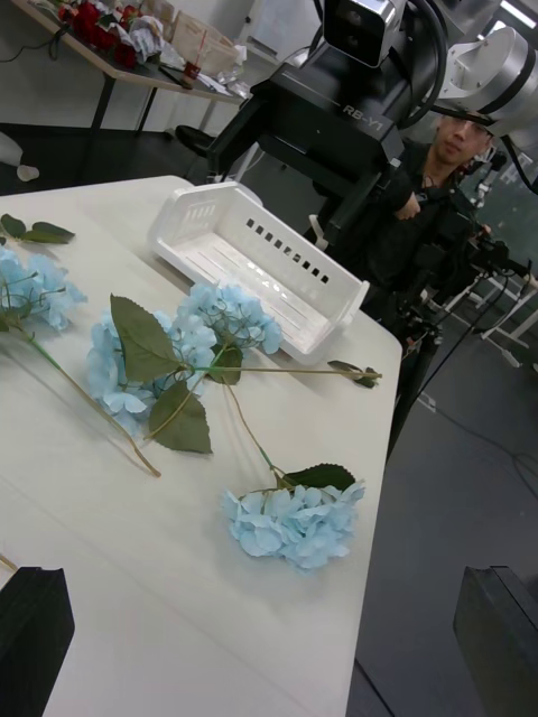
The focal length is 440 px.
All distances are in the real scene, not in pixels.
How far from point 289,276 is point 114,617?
0.743 metres

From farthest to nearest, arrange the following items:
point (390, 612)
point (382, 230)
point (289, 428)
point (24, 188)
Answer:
point (24, 188) > point (390, 612) > point (382, 230) > point (289, 428)

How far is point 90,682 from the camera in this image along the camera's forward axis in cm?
31.3

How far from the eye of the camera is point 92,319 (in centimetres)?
58.3

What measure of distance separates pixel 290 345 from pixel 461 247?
547 mm

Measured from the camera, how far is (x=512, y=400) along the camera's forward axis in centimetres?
369.0

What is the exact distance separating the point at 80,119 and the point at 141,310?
2.971 meters

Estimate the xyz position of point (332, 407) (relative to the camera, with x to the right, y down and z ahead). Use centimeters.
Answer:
(11.0, 8.1, 73.8)

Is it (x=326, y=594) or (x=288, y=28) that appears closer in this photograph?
(x=326, y=594)

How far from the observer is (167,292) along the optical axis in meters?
0.721

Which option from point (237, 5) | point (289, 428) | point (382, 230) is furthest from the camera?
point (237, 5)

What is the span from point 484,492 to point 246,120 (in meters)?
2.561

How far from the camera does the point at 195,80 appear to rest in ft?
7.697

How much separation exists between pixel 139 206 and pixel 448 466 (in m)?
2.148

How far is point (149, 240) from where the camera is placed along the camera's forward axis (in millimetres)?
752

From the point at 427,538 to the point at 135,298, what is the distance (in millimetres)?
1735

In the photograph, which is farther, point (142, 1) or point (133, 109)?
point (133, 109)

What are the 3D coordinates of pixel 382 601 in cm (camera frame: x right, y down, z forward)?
(40.6, 84.8, 152.4)

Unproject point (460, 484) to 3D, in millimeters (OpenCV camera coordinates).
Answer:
(1022, 666, 2311)

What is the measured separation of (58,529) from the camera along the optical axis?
0.375 m

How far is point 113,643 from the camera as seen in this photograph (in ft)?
1.105

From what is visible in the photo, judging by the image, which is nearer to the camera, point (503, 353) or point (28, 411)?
point (28, 411)

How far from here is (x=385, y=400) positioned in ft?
2.799
